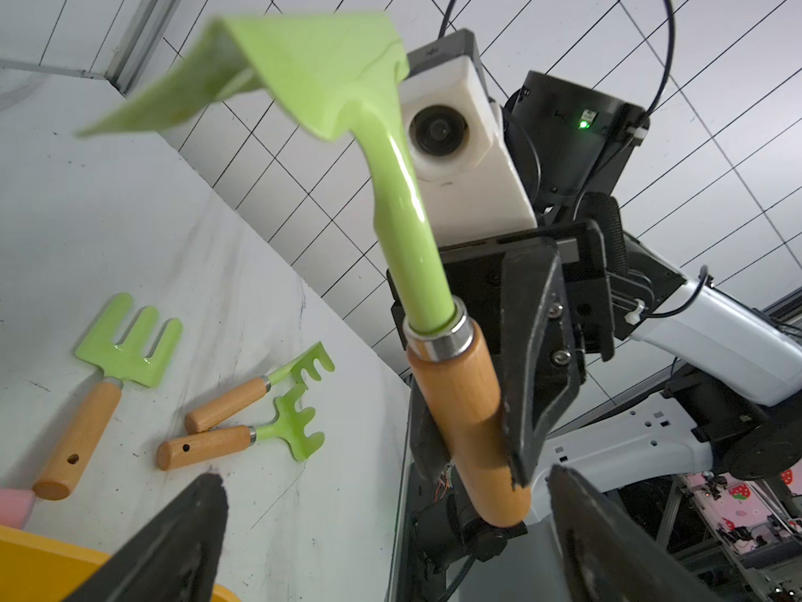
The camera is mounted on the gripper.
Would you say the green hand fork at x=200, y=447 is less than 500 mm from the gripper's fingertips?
yes
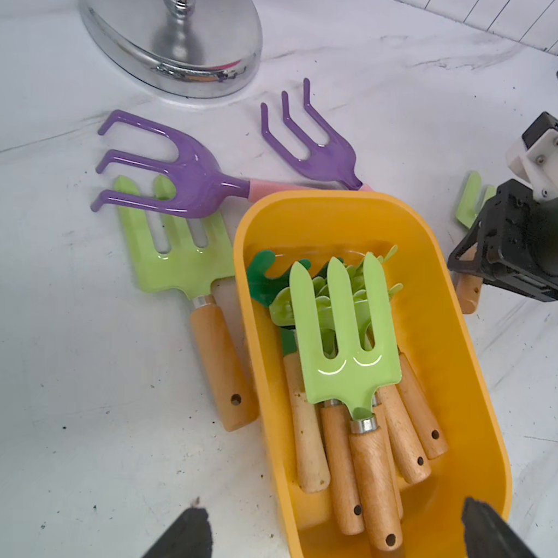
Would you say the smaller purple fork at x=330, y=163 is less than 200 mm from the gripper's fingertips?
no
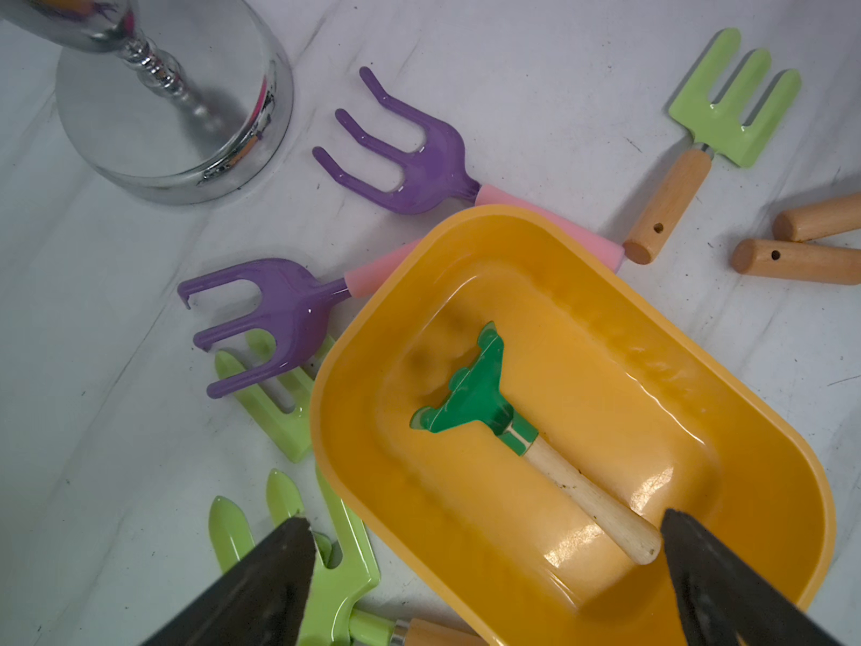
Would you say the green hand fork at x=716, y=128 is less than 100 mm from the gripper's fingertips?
no
